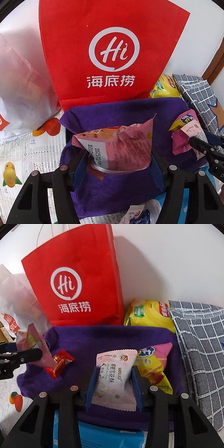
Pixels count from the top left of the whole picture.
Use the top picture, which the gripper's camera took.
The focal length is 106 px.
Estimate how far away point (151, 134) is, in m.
0.093
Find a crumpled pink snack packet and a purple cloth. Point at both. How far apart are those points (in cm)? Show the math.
Crumpled pink snack packet: at (127, 146), depth ≈ 9.2 cm
Purple cloth: at (120, 112), depth ≈ 24.9 cm
Offset across the image ≈ 4.2 cm
Depth offset = 24.9 - 9.2 = 15.7 cm
Total distance = √(offset across the image² + depth offset²) = √(4.2² + 15.7²) = 16.3 cm
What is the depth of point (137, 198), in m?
0.136
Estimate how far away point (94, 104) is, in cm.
22.0
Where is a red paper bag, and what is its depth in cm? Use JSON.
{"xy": [113, 52], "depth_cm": 14.3}
